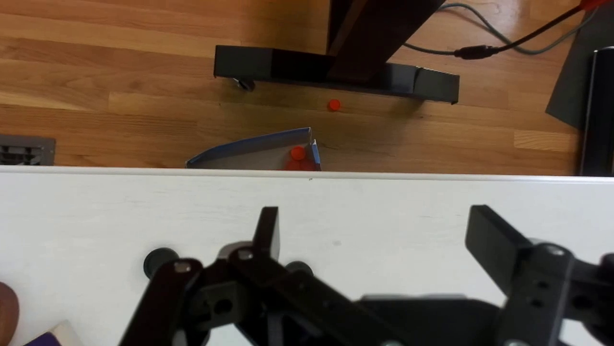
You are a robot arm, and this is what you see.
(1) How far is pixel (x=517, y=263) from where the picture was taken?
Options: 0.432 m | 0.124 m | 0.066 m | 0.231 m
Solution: 0.124 m
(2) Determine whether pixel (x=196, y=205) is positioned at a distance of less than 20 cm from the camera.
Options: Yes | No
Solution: No
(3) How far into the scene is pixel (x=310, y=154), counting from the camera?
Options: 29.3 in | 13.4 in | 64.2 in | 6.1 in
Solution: 29.3 in
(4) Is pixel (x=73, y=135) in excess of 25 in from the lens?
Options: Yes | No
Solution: Yes
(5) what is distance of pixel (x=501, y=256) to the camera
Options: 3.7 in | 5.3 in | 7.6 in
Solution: 5.3 in
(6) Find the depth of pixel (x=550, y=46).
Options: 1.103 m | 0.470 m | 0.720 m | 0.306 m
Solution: 1.103 m
